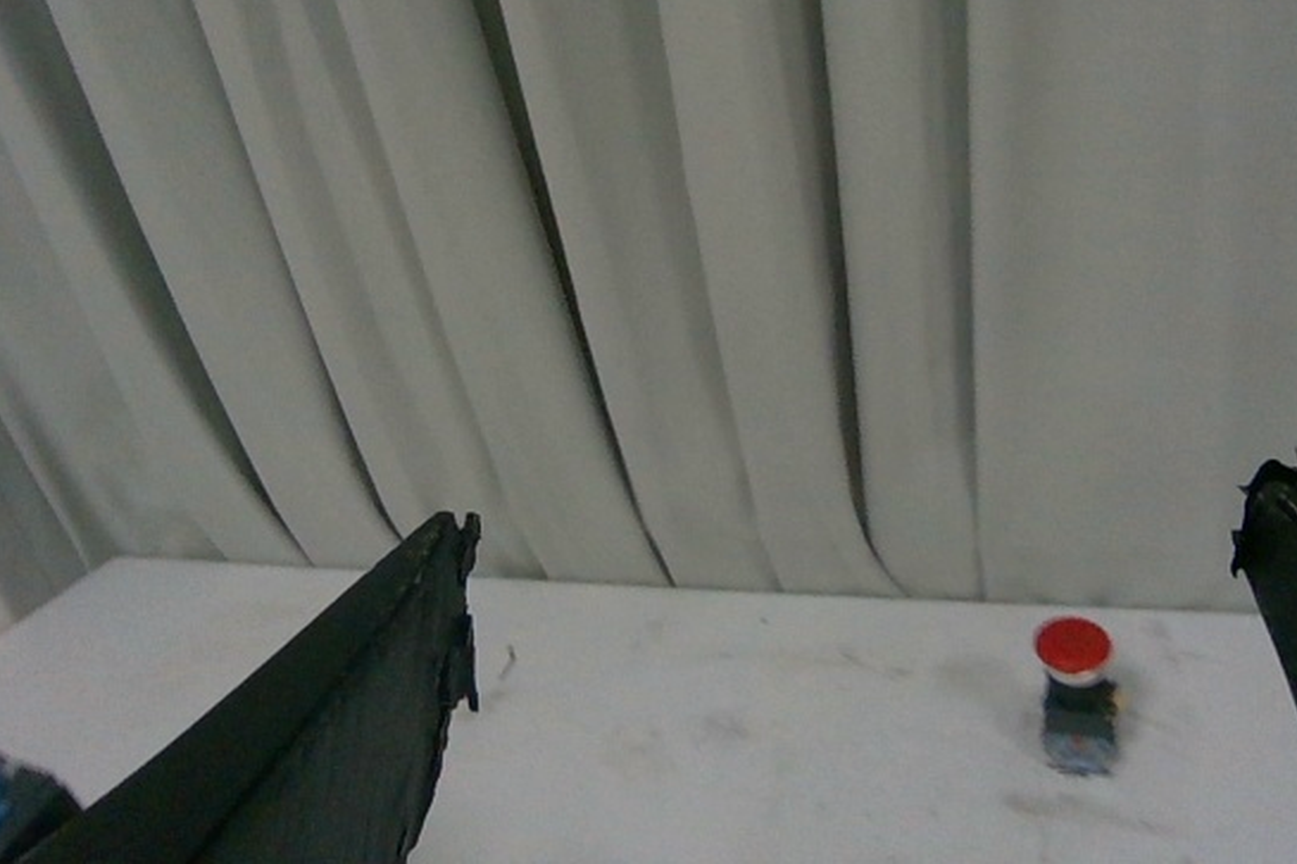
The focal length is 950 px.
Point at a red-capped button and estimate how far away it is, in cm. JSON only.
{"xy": [1074, 648], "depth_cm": 47.9}
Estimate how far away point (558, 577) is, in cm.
73.8
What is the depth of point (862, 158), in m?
0.485
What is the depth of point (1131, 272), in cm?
48.0
